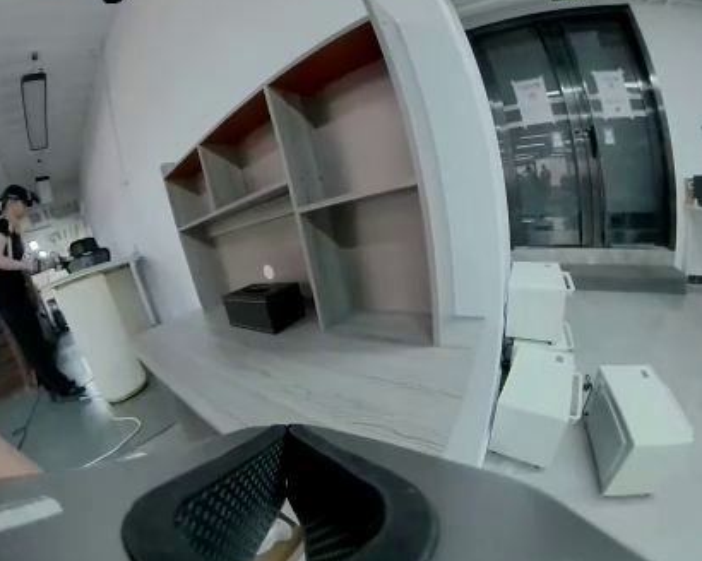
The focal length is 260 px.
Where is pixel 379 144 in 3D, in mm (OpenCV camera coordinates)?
(65, -277, 510)

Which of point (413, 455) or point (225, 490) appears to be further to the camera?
point (413, 455)

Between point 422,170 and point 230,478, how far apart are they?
40.4cm

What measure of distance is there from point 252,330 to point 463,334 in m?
0.49

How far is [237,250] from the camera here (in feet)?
2.81

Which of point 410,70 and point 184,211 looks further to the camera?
point 184,211

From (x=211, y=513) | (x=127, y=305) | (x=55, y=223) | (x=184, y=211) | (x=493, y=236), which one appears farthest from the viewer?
(x=55, y=223)

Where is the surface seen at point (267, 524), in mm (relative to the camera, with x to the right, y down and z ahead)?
(-28, 99, 76)

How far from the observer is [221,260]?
36.47 inches

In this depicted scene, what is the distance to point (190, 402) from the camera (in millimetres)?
351

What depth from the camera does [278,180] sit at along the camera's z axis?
665 mm

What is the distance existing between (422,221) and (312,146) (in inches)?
11.44

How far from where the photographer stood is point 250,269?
848mm

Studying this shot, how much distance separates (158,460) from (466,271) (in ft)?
1.75

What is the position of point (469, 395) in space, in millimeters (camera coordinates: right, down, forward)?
(164, 149, 325)

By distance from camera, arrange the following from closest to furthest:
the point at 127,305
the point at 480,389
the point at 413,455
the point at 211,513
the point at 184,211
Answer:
the point at 211,513
the point at 413,455
the point at 480,389
the point at 184,211
the point at 127,305

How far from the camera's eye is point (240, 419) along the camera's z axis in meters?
0.31

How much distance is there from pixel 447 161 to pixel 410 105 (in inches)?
5.45

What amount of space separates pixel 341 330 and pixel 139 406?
1285mm

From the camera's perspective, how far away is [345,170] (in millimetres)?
567

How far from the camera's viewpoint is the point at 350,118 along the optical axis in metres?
0.52

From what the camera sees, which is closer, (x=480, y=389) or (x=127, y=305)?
(x=480, y=389)

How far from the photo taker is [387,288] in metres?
0.61
